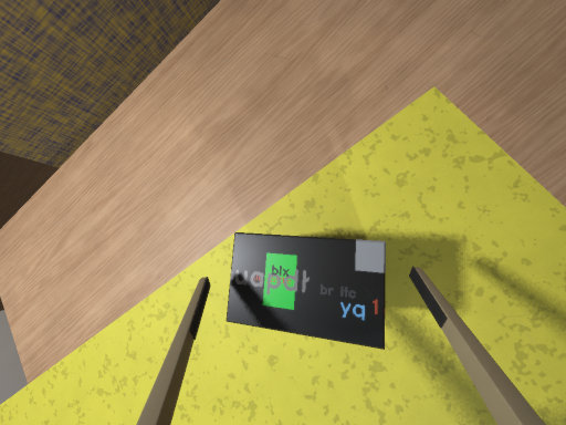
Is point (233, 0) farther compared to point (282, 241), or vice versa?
point (233, 0)

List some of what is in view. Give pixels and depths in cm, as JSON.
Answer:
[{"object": "box", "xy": [310, 287], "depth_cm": 10.5}]

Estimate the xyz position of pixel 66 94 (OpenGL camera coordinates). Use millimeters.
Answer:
(-388, 212, -417)

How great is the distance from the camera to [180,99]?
246 millimetres

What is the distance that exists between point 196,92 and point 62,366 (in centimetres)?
31.0

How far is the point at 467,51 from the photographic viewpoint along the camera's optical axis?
0.18 meters

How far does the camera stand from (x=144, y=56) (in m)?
0.45

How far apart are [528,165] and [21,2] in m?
0.59

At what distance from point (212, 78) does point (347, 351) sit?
0.905 ft

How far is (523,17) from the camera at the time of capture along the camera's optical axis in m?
0.17

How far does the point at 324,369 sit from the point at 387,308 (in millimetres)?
65

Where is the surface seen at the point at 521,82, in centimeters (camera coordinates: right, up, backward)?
(17.0, 9.2, -16.5)

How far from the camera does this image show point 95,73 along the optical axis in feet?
1.38

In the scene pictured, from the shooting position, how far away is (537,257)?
14.8cm

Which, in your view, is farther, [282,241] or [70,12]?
[70,12]

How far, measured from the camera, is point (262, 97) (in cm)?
22.0

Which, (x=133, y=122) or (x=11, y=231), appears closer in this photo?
(x=133, y=122)

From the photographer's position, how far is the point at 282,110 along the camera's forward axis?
0.696 ft
